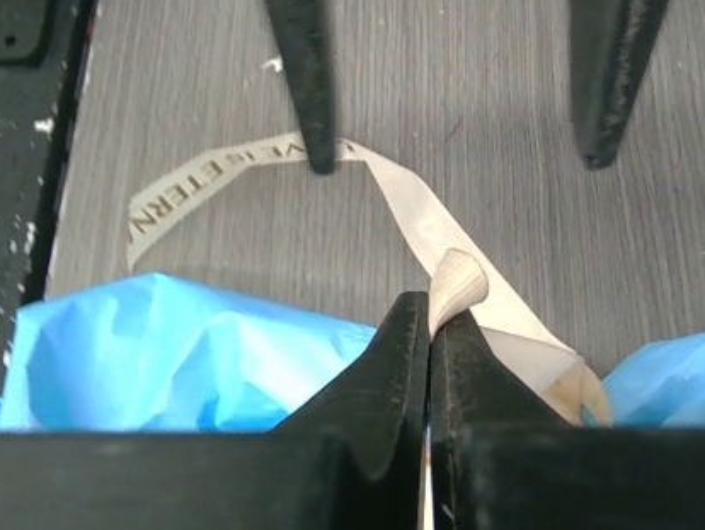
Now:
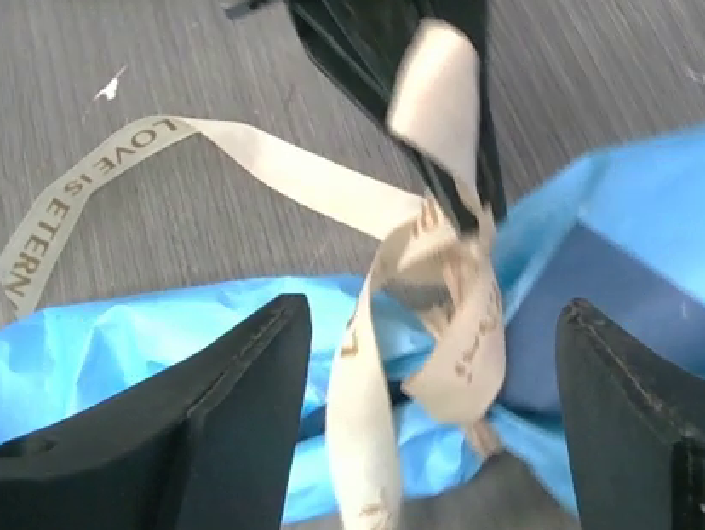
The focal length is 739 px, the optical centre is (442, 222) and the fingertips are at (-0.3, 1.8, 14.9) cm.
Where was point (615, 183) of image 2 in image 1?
out of view
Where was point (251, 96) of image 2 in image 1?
[415, 115]
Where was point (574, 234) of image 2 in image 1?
out of view
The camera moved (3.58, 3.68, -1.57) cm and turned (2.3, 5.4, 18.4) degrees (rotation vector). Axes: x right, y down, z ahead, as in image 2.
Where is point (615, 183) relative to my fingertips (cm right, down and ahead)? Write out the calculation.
Same point in image 1: out of view, so can't triangulate
Estimated depth ≈ 24.8 cm
Right of the camera = (x - centre x) * depth / focal length = (615 - 442) * 24.8 / 739 = 5.8 cm
Down from the camera = (y - centre y) * depth / focal length = (183 - 222) * 24.8 / 739 = -1.3 cm
Offset = (right, down, depth) - fingertips = (5.8, -1.3, 24.8) - (-0.3, 1.8, 14.9) = (6.1, -3.1, 9.9) cm
Between the fingers? no
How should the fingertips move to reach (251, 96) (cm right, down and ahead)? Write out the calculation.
Same point in image 1: (415, 115)
Lens distortion: small
Corrected for the turn = (415, 115) rotated by (-2.3, -5.4, -18.4) degrees = (318, 169)
Disparity in y = 169 - 96 = 73 px
Pixels from centre = 169 - 222 = -53 px
Depth = (focal length * move down - pixels from centre * move ahead) / disparity = (739 * 3.68 - (-53) * (-1.57)) / 73 = (2719.52 - 83.21) / 73 = 2636.31 / 73 = 36.1 cm
Right of the camera = (x - centre x) * depth / focal length = (251 - 442) * 36.1 / 739 = -9.3 cm
Down from the camera = (y - centre y) * depth / focal length = (96 - 222) * 36.1 / 739 = -6.2 cm
Offset = (right, down, depth) - fingertips = (-9.3, -6.2, 36.1) - (-0.3, 1.8, 14.9) = (-9.0, -8.0, 21.2) cm
Between the fingers? no
